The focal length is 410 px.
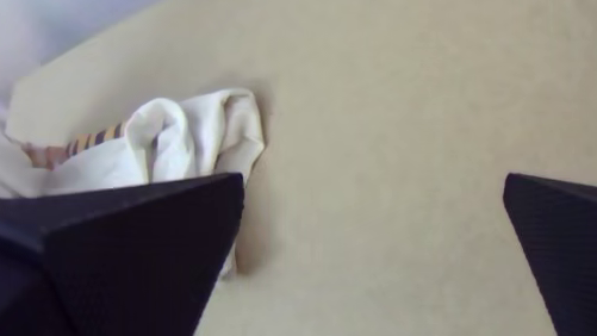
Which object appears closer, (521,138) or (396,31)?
(521,138)

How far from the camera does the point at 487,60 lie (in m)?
0.247

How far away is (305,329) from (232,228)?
7.98 inches

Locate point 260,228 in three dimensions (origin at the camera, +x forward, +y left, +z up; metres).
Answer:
(0.315, 0.030, -0.047)

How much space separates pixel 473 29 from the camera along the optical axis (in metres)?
0.256

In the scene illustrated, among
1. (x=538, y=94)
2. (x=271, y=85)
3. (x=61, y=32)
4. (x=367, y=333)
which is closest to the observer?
(x=538, y=94)

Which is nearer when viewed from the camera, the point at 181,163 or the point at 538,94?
the point at 538,94

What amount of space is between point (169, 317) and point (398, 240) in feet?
0.662

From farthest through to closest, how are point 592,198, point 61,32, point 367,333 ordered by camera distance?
point 61,32, point 367,333, point 592,198

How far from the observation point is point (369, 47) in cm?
29.7

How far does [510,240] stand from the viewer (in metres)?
0.221

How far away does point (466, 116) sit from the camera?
0.818 ft

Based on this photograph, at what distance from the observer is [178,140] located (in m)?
0.345

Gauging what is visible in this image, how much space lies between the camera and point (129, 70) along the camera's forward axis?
0.461 m

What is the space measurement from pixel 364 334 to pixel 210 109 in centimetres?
20.9

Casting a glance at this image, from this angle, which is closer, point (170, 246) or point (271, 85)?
point (170, 246)

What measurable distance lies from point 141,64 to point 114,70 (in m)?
0.060

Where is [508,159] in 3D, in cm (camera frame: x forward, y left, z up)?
(23.0, -12.8, 0.2)

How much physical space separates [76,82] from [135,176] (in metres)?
0.259

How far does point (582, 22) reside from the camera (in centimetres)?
21.4

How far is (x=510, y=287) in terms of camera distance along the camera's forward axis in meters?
0.216

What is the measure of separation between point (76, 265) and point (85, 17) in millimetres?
704

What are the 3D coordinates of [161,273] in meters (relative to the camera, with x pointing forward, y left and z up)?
(0.076, 0.027, -0.021)
